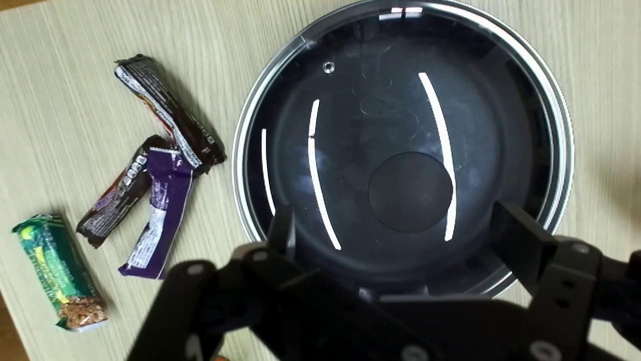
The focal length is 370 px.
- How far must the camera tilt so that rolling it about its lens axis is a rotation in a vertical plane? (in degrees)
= 76
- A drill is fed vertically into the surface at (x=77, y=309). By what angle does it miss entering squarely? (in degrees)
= 15
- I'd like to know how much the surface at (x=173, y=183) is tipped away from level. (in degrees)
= 29
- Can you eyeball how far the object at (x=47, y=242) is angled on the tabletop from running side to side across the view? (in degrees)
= 73
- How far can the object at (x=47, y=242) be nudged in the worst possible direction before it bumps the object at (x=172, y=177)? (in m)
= 0.05
